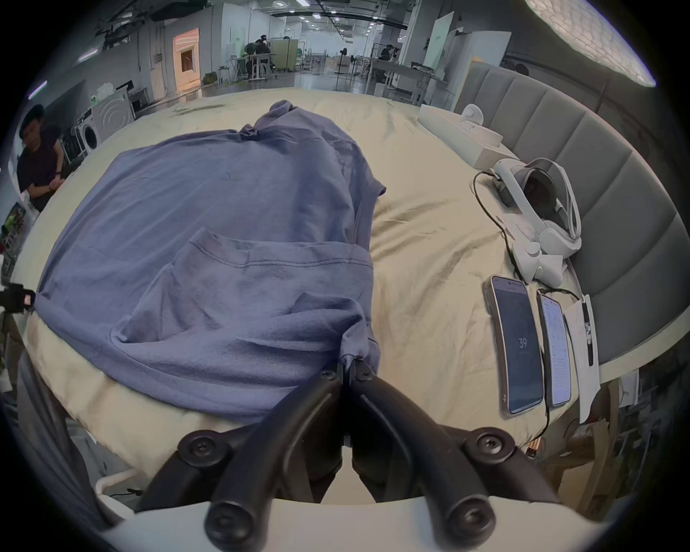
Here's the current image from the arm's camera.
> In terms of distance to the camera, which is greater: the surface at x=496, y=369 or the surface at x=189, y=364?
surface at x=496, y=369
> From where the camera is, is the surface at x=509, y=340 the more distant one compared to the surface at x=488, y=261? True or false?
False.
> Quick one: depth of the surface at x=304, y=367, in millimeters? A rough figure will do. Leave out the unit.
128
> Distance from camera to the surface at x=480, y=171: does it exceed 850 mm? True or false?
False.
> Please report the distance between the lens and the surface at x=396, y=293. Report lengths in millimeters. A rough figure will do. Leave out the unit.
180
